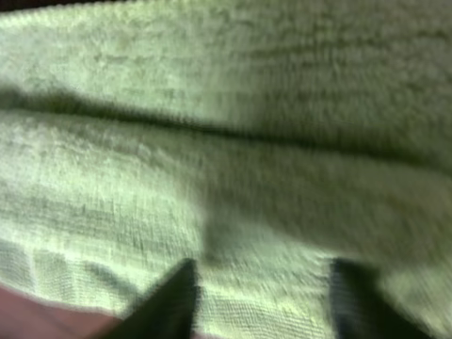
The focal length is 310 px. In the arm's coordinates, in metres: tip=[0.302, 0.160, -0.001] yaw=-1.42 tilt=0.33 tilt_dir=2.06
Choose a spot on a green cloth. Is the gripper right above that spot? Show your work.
Green cloth: pixel (258, 137)
Where the gripper would land: (268, 259)
Offset right in the image ≈ -0.005 m
Offset up in the image ≈ 0.041 m
Image right, in the arm's axes = (cos(yaw), sin(yaw)) = (cos(-1.42), sin(-1.42)) = (0.150, -0.989)
Image up, in the arm's axes = (-sin(yaw), cos(yaw)) = (0.989, 0.150)
Move = offset right · image right + offset up · image up = -0.005 · (0.150, -0.989) + 0.041 · (0.989, 0.150) = (0.040, 0.011) m
Target = tip + move = (0.302, 0.160) + (0.040, 0.011) = (0.342, 0.171) m
Distance to move = √(0.040² + 0.011²) = 0.041 m
Lined up (within 0.02 m)? 0.041 ≥ 0.02, so no
